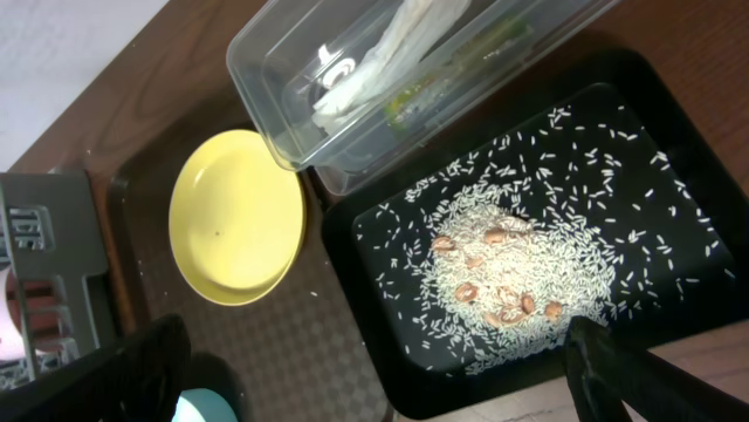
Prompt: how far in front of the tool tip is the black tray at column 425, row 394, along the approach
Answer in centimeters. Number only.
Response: 15.4

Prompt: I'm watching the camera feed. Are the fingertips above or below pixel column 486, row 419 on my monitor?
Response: above

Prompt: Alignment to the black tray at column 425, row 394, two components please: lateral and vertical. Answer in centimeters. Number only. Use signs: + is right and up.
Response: 4.5, -20.3

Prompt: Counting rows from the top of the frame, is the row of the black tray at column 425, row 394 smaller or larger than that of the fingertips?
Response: larger

